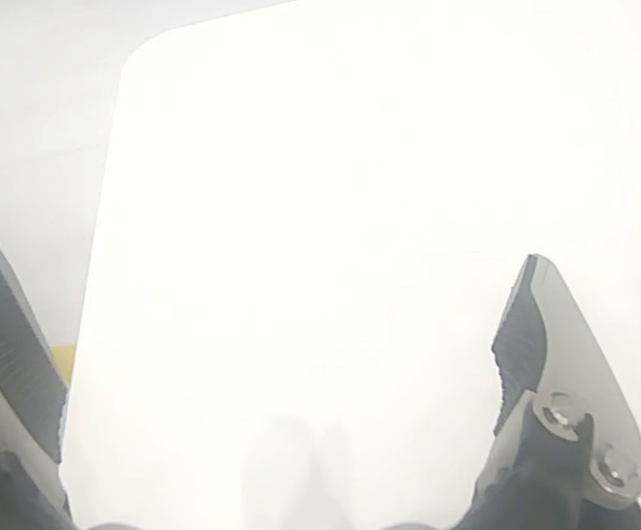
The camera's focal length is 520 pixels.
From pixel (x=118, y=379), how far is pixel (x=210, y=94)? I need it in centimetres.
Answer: 23.1 cm
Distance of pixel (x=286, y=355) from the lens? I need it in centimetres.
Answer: 26.6 cm
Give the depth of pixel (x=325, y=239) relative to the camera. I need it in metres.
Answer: 0.303 m
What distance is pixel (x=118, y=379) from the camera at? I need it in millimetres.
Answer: 271 mm
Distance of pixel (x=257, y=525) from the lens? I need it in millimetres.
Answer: 225 mm
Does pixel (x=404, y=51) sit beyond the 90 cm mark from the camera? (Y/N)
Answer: N
